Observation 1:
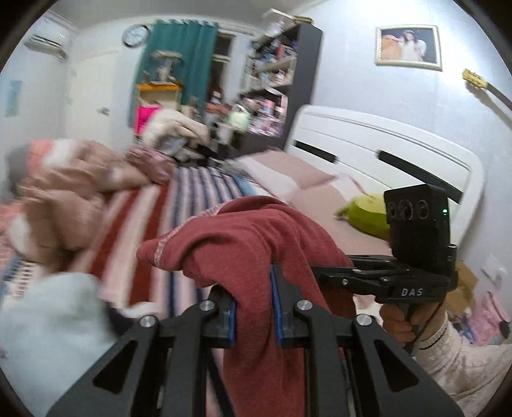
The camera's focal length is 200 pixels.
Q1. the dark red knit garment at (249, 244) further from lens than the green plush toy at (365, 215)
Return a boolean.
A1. false

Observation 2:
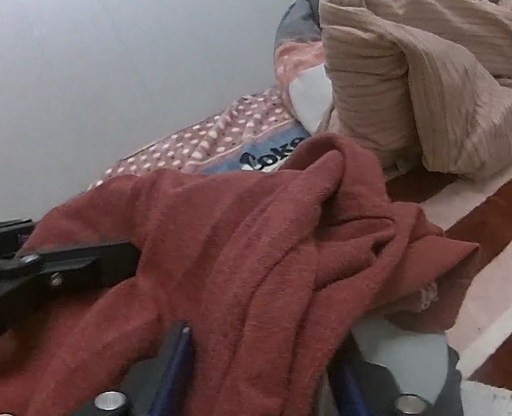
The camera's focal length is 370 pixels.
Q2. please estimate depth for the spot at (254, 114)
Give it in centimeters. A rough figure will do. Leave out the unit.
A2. 86

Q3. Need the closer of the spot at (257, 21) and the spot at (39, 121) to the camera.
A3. spot at (39, 121)

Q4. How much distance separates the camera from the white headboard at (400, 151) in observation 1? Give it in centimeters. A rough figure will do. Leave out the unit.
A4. 76

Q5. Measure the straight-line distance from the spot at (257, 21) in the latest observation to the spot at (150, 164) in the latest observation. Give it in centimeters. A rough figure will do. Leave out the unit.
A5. 157

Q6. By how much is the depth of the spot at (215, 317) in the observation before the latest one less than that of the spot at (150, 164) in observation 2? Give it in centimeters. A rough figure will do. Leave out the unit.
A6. 74

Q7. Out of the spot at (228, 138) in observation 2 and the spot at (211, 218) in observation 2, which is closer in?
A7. spot at (211, 218) in observation 2

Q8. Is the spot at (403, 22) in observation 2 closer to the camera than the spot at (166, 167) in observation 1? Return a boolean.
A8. true

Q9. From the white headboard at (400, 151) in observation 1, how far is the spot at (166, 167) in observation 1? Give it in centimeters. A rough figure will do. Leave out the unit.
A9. 127

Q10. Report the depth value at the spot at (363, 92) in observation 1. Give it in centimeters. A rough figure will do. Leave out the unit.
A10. 101

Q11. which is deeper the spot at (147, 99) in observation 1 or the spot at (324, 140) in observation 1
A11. spot at (147, 99) in observation 1

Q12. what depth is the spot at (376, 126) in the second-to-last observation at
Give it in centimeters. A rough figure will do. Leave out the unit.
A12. 87

